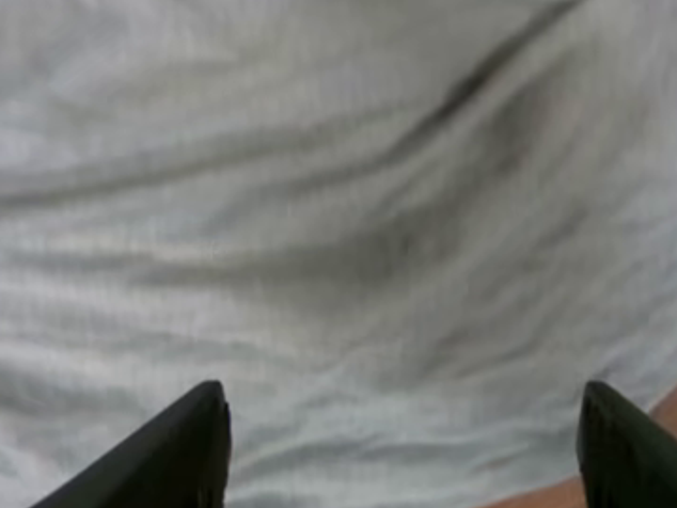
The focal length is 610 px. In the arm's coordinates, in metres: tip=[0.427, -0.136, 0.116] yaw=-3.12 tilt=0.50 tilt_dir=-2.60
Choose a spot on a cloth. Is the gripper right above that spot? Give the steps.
Cloth: pixel (377, 138)
Where the gripper would land: (244, 220)
Error right in the picture: about 0.049 m
Error up in the picture: about 0.026 m
Picture right, in the arm's axes = (cos(yaw), sin(yaw)) = (cos(-3.12), sin(-3.12)) = (-1.000, -0.022)
Picture up, in the arm's axes = (-sin(yaw), cos(yaw)) = (0.022, -1.000)
Move = error right * picture right + error up * picture up = 0.049 * (-1.000, -0.022) + 0.026 * (0.022, -1.000) = (-0.048, -0.027) m
Goal = tip + move = (0.427, -0.136) + (-0.048, -0.027) = (0.379, -0.163) m
Length of the move = sqrt((-0.048)^2 + (-0.027)^2) = 0.055 m
Lined up (within 0.02 m)? 0.055 >= 0.02, so no
